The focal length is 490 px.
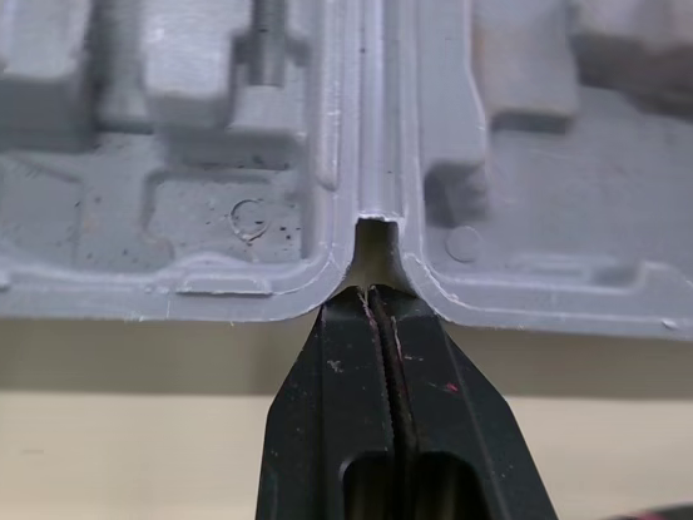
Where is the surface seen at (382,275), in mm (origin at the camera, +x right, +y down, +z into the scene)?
(7, 3, 100)

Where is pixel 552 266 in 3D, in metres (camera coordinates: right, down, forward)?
(0.047, 0.001, 0.113)

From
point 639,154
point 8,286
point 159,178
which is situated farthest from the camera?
point 639,154

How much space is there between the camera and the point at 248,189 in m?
0.104

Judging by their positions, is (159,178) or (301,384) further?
(159,178)

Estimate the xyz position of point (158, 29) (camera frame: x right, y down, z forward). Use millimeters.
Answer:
(-35, -43, 90)

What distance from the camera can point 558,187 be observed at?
0.118 meters

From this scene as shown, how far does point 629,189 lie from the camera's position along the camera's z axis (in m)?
0.123

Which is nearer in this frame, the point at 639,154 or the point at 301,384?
the point at 301,384

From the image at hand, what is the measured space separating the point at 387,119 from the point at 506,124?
0.119ft

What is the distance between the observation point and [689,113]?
12.9cm

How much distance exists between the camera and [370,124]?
93 mm

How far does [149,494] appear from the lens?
8.9 cm

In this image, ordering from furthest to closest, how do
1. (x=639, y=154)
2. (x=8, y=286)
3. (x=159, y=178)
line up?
(x=639, y=154)
(x=159, y=178)
(x=8, y=286)

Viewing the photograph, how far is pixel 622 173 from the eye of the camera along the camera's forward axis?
12.3 cm

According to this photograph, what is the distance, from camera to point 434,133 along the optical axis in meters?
0.096

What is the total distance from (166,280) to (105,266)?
22 millimetres

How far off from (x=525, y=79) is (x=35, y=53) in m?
0.101

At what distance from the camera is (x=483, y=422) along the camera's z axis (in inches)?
2.41

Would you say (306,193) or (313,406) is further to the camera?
(306,193)

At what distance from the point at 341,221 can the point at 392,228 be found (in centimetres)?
1.0

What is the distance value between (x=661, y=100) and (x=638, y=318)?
65 millimetres
